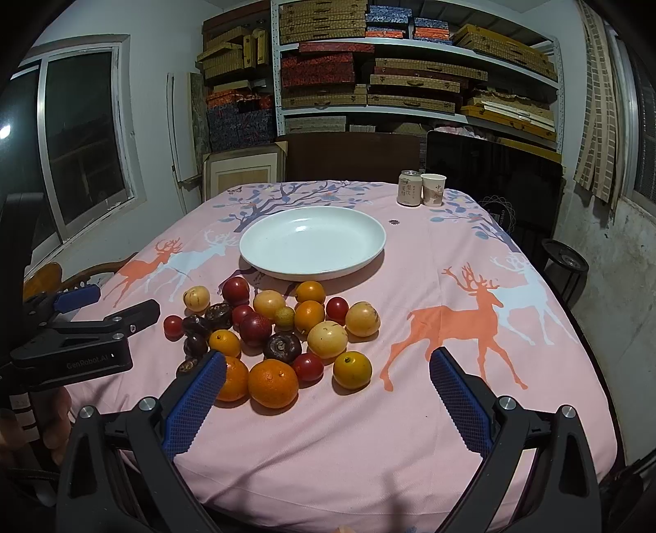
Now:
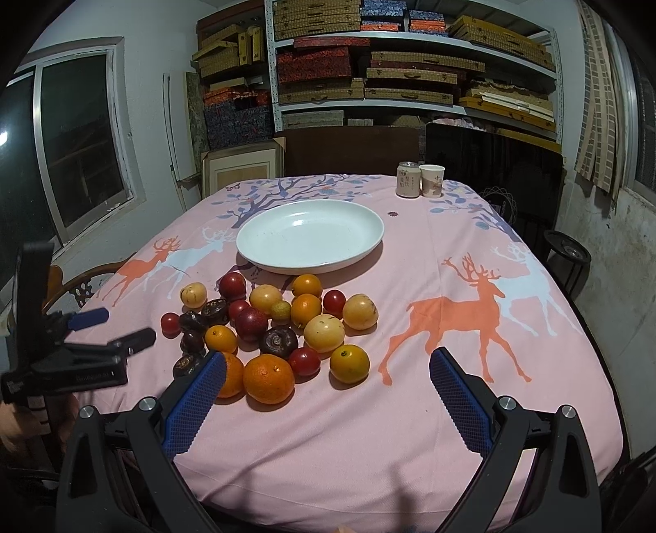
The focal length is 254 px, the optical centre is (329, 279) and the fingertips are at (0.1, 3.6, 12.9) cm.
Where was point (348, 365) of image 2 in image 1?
[351, 371]
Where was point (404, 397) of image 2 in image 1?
[405, 403]
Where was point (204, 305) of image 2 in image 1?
[207, 308]
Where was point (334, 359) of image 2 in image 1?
[338, 365]
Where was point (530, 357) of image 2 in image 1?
[527, 365]
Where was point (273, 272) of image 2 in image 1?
[276, 277]
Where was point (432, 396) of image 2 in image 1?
[431, 401]
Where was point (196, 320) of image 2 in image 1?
[199, 324]
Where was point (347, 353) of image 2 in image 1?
[350, 359]
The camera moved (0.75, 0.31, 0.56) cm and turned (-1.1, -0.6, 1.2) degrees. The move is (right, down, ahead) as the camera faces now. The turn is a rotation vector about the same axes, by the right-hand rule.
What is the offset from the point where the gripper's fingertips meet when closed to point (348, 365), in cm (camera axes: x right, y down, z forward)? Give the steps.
Same point in image 1: (351, 371)
Lens distortion: small
With the camera's turn undone = (351, 371) rotated by (1.1, 0.6, -1.2) degrees = (355, 365)
Shift in x = 355 - 348 = 7 px, too small to triangulate
Depth ~ 21.4 cm
Right of the camera ~ 1.7 cm
Down from the camera ~ 7.6 cm
Offset = (right, down, depth) - fingertips = (1.7, 7.6, 21.4) - (0.1, 3.6, 12.9) = (1.6, 4.0, 8.5) cm
Between the fingers? no
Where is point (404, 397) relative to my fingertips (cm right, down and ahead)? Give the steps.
Same point in image 1: (405, 403)
Lens distortion: too large to triangulate
Depth ~ 20.7 cm
Right of the camera ~ 6.9 cm
Down from the camera ~ 10.8 cm
Offset = (right, down, depth) - fingertips = (6.9, 10.8, 20.7) - (0.1, 3.6, 12.9) = (6.8, 7.2, 7.8) cm
Between the fingers? no
